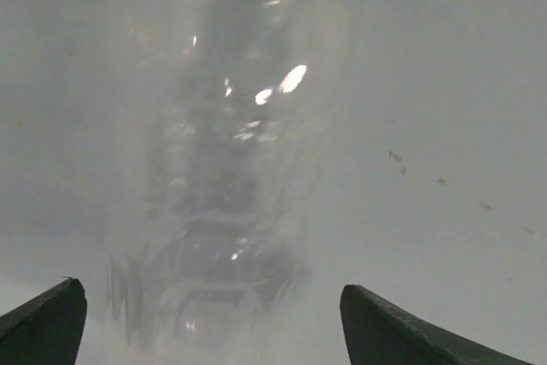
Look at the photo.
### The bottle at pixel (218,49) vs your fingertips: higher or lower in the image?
The bottle at pixel (218,49) is higher in the image.

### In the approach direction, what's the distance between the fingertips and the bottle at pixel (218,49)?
Estimated 6.0 centimeters.

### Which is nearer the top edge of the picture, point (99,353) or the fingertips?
The fingertips are closer to the top edge than point (99,353).

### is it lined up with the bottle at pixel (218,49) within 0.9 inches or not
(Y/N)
N

